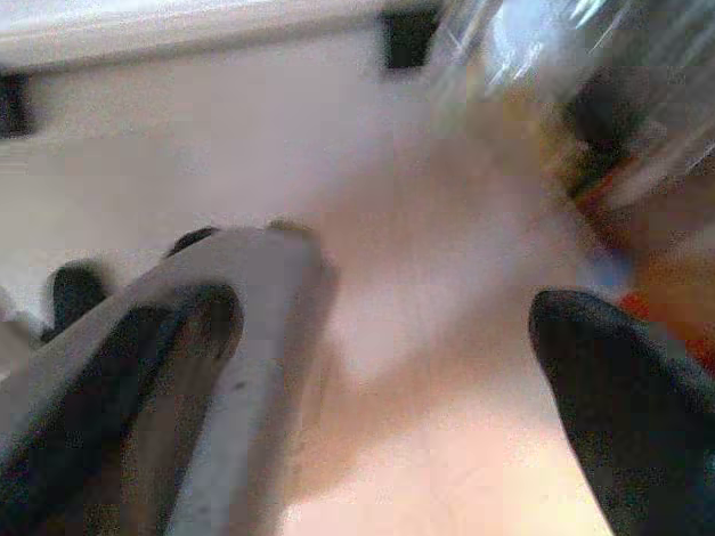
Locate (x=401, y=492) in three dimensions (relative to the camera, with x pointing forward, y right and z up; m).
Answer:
(0.559, 0.054, -0.270)

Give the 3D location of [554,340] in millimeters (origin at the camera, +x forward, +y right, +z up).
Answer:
(93, 40, -15)

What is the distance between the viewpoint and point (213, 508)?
0.08 metres

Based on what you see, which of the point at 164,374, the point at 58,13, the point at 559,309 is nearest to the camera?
the point at 164,374

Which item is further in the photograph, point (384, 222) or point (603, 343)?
point (384, 222)

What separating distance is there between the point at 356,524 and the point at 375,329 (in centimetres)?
23.5

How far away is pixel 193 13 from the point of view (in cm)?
52.0

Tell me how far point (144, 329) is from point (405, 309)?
19.91 inches

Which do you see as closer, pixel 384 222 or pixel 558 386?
pixel 558 386

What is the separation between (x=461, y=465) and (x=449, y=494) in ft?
0.12

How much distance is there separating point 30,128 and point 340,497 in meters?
0.58

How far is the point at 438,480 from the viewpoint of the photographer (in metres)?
0.56

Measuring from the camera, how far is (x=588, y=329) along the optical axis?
82mm

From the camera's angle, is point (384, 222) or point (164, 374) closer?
point (164, 374)

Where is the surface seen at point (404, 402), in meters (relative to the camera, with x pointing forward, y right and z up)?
(0.562, 0.057, -0.162)

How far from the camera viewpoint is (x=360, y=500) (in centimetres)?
55.9

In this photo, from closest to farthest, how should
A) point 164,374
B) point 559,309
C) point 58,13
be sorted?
point 164,374 < point 559,309 < point 58,13

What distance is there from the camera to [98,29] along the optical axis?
509 millimetres

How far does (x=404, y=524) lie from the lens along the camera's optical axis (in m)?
0.56

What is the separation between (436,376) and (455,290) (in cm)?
10.8

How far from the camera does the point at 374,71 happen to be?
571mm

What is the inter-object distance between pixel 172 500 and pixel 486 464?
561 mm

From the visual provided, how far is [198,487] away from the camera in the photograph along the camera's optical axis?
84 millimetres
